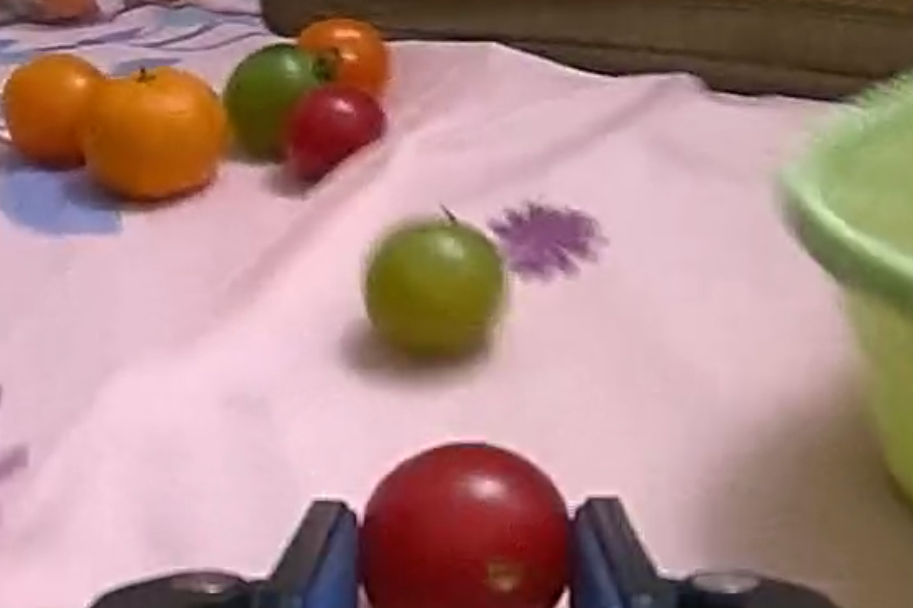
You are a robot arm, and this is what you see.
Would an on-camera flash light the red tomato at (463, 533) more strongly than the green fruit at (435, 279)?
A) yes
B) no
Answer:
A
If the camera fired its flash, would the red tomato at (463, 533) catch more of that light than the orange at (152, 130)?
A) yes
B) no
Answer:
A
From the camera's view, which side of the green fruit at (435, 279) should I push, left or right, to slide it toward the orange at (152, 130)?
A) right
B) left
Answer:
A
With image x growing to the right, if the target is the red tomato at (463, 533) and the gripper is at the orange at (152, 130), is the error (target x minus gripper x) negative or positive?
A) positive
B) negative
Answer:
A
